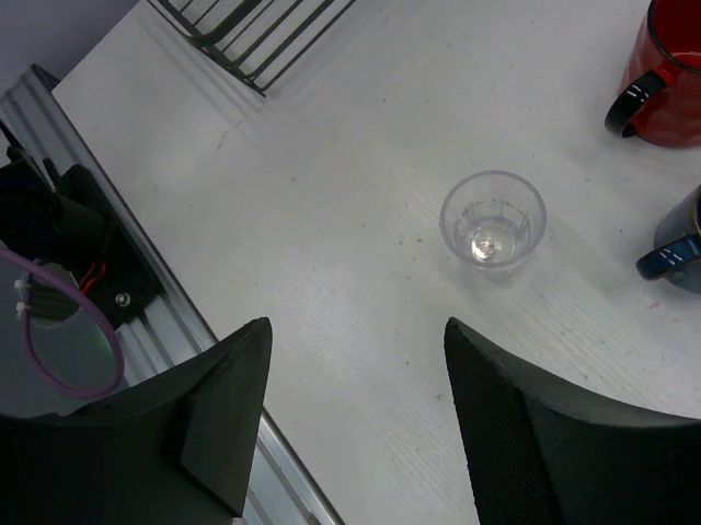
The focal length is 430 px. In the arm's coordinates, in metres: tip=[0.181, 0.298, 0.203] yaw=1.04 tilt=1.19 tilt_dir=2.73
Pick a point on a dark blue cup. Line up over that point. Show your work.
Dark blue cup: at (675, 257)
Spot straight below the gripper: (432, 362)
Offset right in the picture: about 0.144 m
Offset up in the picture: about 0.046 m
Picture right, in the arm's axes = (cos(yaw), sin(yaw)) = (cos(1.04), sin(1.04)) = (0.506, 0.862)
Picture up, in the arm's axes = (-sin(yaw), cos(yaw)) = (-0.862, 0.506)
Move = offset right * picture right + offset up * picture up = 0.144 * (0.506, 0.862) + 0.046 * (-0.862, 0.506) = (0.033, 0.147) m
Target = tip + move = (0.181, 0.298) + (0.033, 0.147) = (0.214, 0.445) m
Distance to move = sqrt(0.033^2 + 0.147^2) = 0.151 m
Already lined up (within 0.02 m)? 0.151 >= 0.02, so no
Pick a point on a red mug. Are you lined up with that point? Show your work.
Red mug: at (655, 108)
Spot straight below the gripper: (432, 362)
Offset right in the picture: about 0.160 m
Offset up in the picture: about 0.154 m
Picture right, in the arm's axes = (cos(yaw), sin(yaw)) = (cos(1.04), sin(1.04)) = (0.506, 0.862)
Picture up, in the arm's axes = (-sin(yaw), cos(yaw)) = (-0.862, 0.506)
Move = offset right * picture right + offset up * picture up = 0.160 * (0.506, 0.862) + 0.154 * (-0.862, 0.506) = (-0.052, 0.216) m
Target = tip + move = (0.181, 0.298) + (-0.052, 0.216) = (0.129, 0.514) m
Distance to move = sqrt((-0.052)^2 + 0.216^2) = 0.222 m
Lined up (within 0.02 m)? 0.222 >= 0.02, so no
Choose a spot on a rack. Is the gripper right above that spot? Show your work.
Rack: at (225, 30)
Spot straight below the gripper: (432, 362)
Offset right in the picture: about -0.126 m
Offset up in the picture: about 0.238 m
Picture right, in the arm's axes = (cos(yaw), sin(yaw)) = (cos(1.04), sin(1.04)) = (0.506, 0.862)
Picture up, in the arm's axes = (-sin(yaw), cos(yaw)) = (-0.862, 0.506)
Move = offset right * picture right + offset up * picture up = -0.126 * (0.506, 0.862) + 0.238 * (-0.862, 0.506) = (-0.269, 0.012) m
Target = tip + move = (0.181, 0.298) + (-0.269, 0.012) = (-0.088, 0.310) m
Distance to move = sqrt((-0.269)^2 + 0.012^2) = 0.269 m
Lined up (within 0.02 m)? 0.269 >= 0.02, so no
